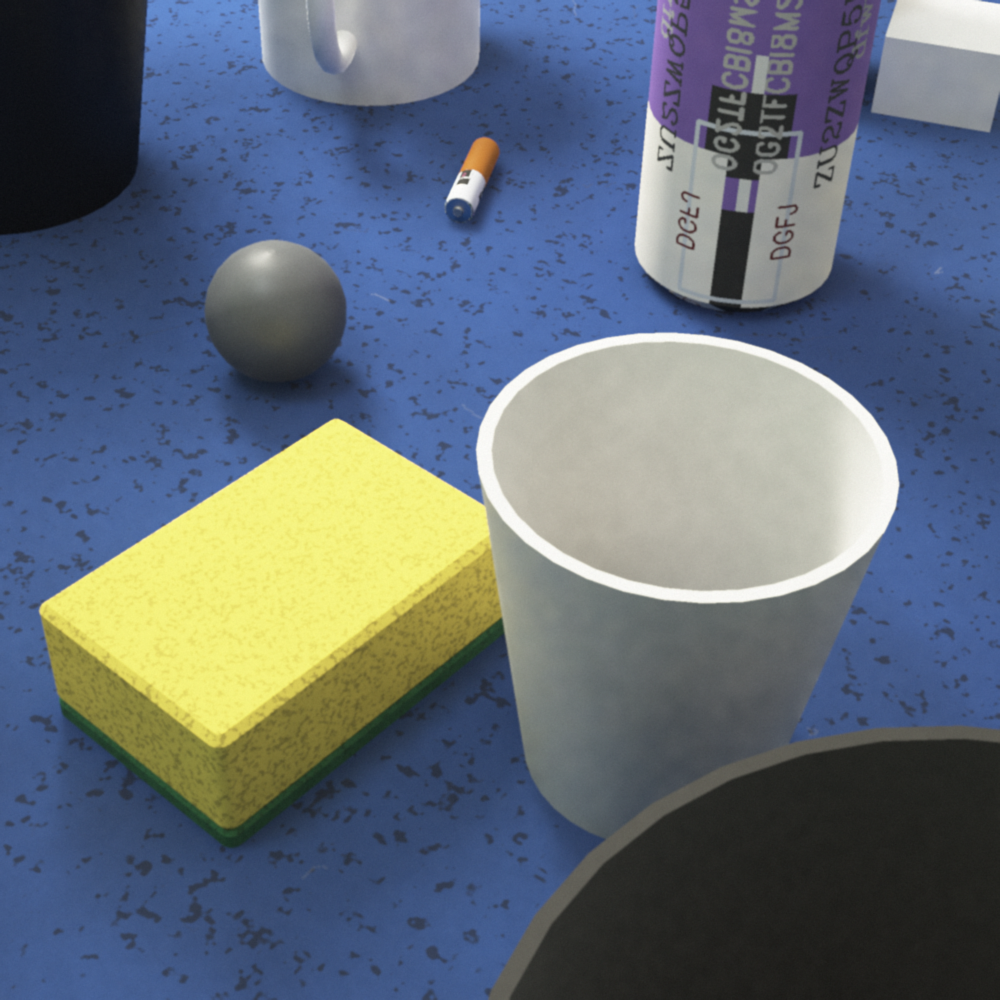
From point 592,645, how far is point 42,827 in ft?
0.467

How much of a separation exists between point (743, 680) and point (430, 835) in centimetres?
9.2

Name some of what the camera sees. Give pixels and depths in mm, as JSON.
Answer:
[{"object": "sponge", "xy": [276, 627], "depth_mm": 383}, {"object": "battery", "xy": [472, 180], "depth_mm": 591}]

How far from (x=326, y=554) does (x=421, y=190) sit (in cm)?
23.8

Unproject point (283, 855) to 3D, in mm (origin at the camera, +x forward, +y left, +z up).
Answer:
(382, 49, -81)

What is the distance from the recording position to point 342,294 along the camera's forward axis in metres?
0.503

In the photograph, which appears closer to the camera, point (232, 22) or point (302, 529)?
point (302, 529)

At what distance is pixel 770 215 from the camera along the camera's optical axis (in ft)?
1.707

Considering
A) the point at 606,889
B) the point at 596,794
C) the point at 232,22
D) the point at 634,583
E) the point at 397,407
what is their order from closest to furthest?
the point at 606,889, the point at 634,583, the point at 596,794, the point at 397,407, the point at 232,22

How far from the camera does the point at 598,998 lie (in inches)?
11.48

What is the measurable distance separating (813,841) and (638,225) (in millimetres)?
300

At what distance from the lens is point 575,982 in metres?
0.278

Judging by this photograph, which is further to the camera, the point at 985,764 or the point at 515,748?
the point at 515,748

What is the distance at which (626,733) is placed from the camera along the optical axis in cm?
35.2

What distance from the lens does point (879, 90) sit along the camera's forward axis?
0.652m

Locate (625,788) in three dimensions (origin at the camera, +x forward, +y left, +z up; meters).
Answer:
(0.369, -0.028, -0.064)

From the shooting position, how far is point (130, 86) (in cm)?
57.2

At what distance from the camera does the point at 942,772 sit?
293 millimetres
